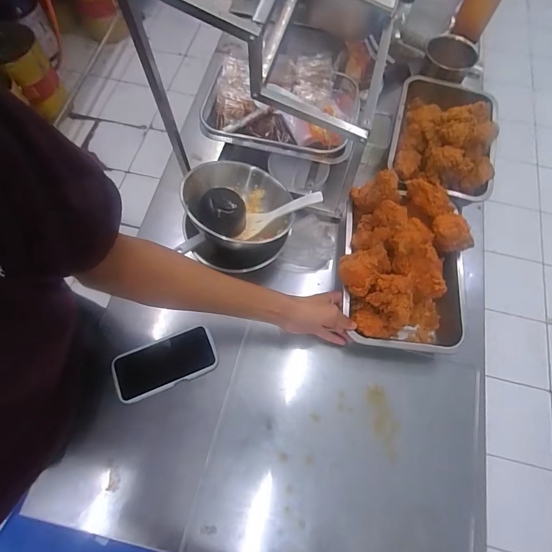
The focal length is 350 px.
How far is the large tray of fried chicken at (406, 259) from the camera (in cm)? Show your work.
Opposite edges: (391, 169), (392, 348)
Physical span ≈ 31.6 cm
Span in pixels = sqrt((392 - 391)^2 + (348 - 169)^2) = 179 px
Depth = focal length * physical span / span in pixels = 350 * 31.6 / 179 = 61.8 cm
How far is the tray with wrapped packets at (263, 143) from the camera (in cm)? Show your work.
Opposite edges: (214, 75), (348, 159)
Physical span ≈ 32.2 cm
Span in pixels = sqrt((348 - 214)^2 + (159 - 75)^2) = 158 px
Depth = focal length * physical span / span in pixels = 350 * 32.2 / 158 = 71.3 cm
